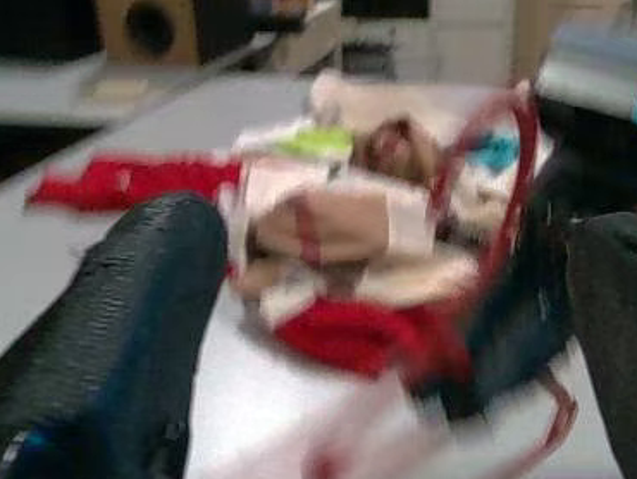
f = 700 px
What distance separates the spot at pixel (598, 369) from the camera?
94 mm
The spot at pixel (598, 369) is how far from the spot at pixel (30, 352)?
69 mm
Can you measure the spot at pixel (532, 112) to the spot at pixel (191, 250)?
179 mm
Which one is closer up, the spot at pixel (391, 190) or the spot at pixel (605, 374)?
The spot at pixel (605, 374)
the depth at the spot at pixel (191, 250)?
84 mm
